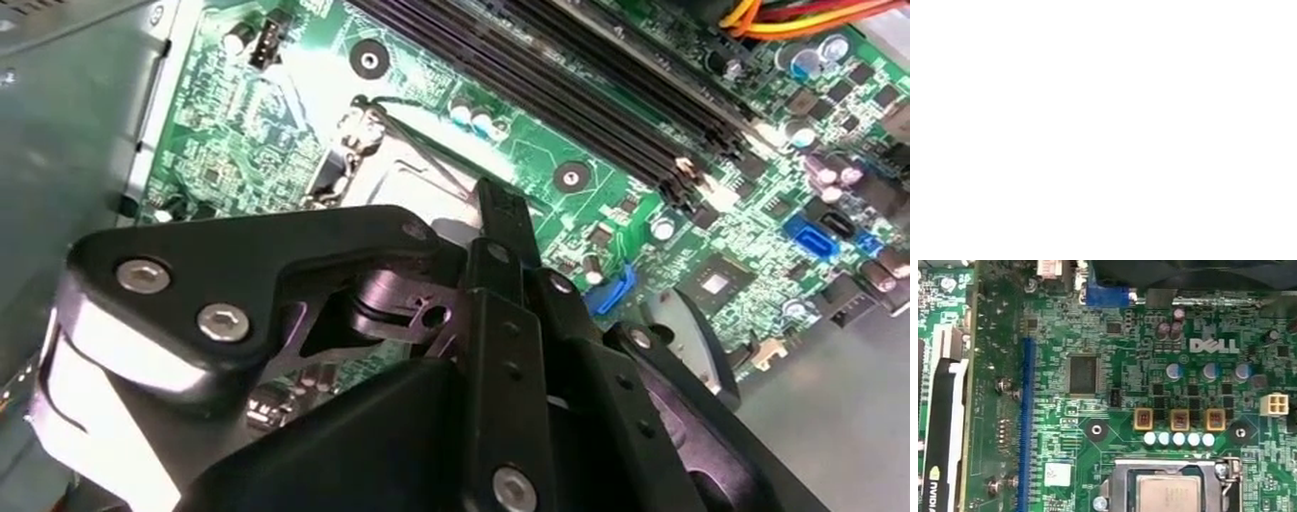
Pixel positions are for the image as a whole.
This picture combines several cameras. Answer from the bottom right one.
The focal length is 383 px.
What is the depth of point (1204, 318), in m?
0.21
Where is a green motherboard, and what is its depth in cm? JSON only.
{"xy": [1101, 426], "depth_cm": 20.1}
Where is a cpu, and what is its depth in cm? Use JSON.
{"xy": [1168, 506], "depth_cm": 19.0}
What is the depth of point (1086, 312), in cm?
20.7
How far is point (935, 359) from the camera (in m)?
0.19
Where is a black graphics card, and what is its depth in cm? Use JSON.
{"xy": [943, 483], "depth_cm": 12.9}
